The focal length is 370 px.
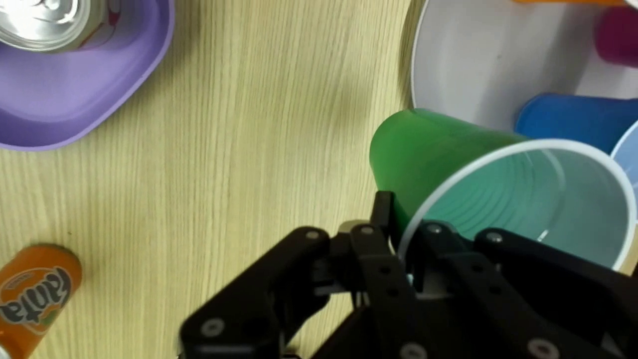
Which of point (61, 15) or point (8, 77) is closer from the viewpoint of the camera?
point (61, 15)

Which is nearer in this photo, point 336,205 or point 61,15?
point 61,15

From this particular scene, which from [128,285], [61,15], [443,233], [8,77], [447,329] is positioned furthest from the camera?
[128,285]

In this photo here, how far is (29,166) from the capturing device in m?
0.30

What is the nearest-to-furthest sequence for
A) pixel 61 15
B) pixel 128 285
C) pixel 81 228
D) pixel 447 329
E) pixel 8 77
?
pixel 447 329
pixel 61 15
pixel 8 77
pixel 81 228
pixel 128 285

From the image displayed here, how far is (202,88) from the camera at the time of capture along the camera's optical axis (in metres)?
0.30

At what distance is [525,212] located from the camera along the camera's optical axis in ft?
0.60

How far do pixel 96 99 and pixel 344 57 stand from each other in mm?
202

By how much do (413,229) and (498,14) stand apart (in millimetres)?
275

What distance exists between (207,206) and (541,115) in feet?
1.03

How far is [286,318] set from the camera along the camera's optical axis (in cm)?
10.5

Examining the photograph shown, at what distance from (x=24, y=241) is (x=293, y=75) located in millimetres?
272

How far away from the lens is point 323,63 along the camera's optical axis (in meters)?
0.31

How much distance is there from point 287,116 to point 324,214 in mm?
102

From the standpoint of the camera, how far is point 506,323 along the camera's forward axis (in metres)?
0.08

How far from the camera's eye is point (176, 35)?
11.19 inches

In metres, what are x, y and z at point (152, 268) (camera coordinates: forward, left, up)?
(0.347, 0.160, -0.084)

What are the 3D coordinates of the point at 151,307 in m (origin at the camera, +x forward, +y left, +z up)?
(0.361, 0.168, -0.126)

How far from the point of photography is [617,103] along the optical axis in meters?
0.27

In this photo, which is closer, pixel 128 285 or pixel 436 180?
pixel 436 180

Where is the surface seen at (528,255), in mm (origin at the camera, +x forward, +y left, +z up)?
(110, -62, -23)

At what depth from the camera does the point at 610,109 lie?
0.891ft

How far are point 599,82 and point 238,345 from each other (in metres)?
0.42
